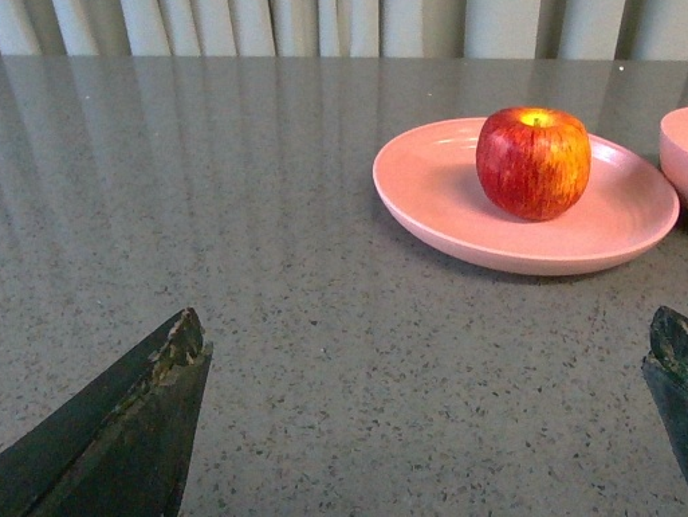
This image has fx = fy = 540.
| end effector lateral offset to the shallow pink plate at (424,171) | 0.033 m right |
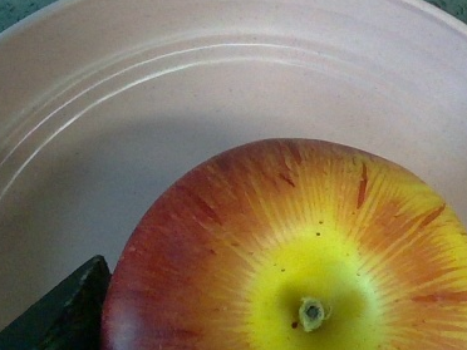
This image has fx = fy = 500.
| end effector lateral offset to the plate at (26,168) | 0.074 m left |
